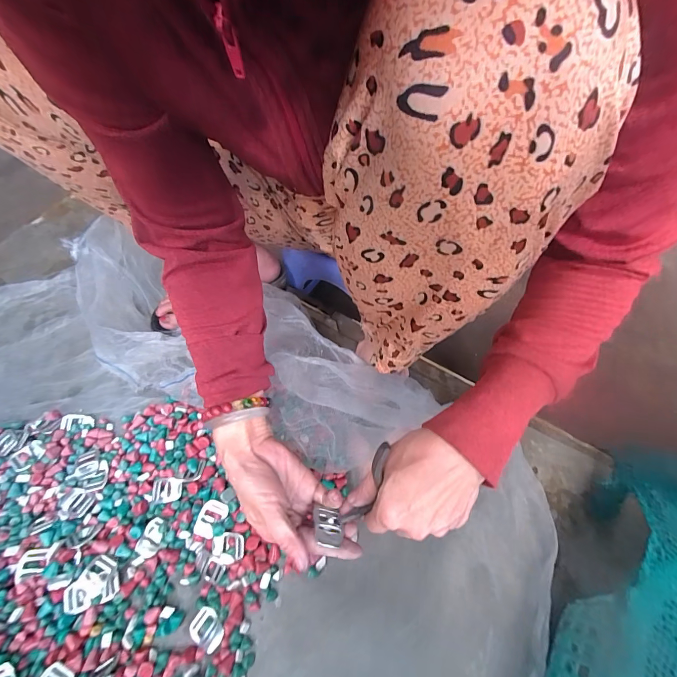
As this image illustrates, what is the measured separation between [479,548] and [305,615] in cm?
20.5

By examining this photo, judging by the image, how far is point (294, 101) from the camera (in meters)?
0.220

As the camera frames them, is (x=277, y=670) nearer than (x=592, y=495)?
Yes

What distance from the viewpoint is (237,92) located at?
0.693 ft

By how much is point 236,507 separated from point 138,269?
1.440 ft

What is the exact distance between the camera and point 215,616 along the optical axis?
1.240ft

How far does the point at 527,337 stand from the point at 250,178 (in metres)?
0.348

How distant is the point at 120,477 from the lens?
1.474 feet

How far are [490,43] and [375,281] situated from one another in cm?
11.5

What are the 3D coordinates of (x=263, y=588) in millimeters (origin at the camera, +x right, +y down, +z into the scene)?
(-83, 277, 383)

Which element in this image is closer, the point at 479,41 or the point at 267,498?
the point at 479,41

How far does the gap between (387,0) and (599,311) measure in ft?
0.786

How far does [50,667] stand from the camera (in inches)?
13.57

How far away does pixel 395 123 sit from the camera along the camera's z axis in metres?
0.123

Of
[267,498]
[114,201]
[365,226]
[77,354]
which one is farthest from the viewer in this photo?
[77,354]

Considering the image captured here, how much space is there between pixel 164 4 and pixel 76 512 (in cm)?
51.7

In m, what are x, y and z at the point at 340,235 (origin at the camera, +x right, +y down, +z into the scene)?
(0.001, -0.059, 0.197)

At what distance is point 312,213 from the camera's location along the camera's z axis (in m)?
0.416

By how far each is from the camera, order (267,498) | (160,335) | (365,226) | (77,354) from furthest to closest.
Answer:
(77,354), (160,335), (267,498), (365,226)

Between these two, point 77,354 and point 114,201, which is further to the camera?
point 77,354

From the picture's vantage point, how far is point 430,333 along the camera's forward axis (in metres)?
0.248

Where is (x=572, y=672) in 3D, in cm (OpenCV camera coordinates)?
(19.2, 27.4, 28.1)

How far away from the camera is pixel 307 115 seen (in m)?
0.226
